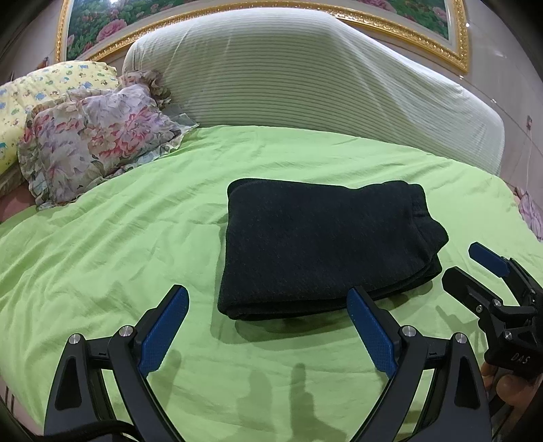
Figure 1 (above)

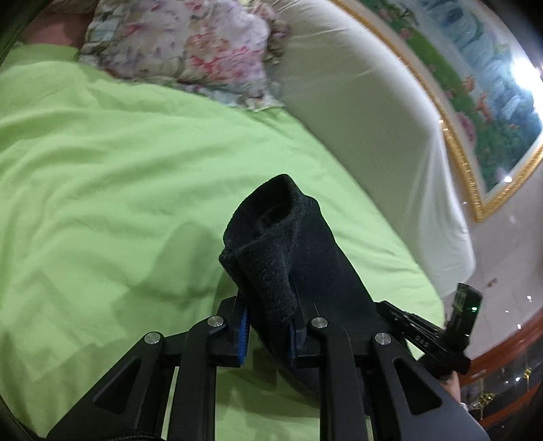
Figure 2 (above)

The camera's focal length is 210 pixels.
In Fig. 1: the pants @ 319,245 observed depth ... 7 in.
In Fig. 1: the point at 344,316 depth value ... 7 in.
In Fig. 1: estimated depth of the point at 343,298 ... 6 in.
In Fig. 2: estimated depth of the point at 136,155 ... 7 in.
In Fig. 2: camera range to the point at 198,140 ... 10 in.
